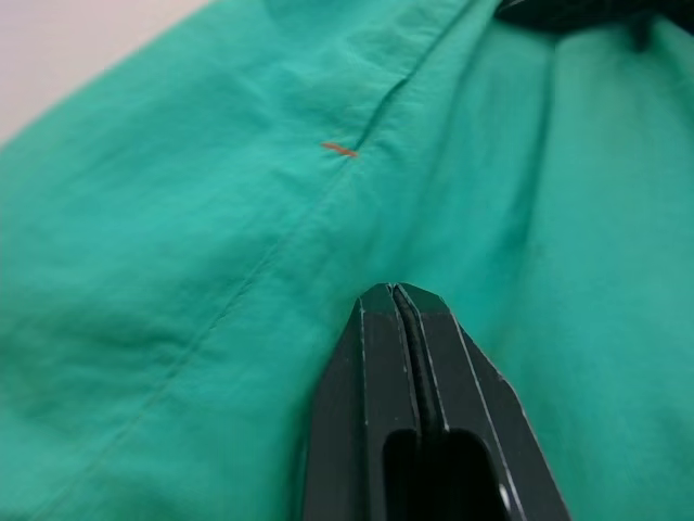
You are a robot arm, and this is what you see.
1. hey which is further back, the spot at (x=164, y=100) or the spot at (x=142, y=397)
The spot at (x=164, y=100).
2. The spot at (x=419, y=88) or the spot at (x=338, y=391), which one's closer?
The spot at (x=338, y=391).
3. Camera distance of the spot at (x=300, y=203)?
91 millimeters.
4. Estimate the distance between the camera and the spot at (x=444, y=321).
73 millimeters.
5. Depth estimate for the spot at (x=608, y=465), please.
70 millimeters.
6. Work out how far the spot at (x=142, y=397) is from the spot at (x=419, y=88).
96 millimeters.
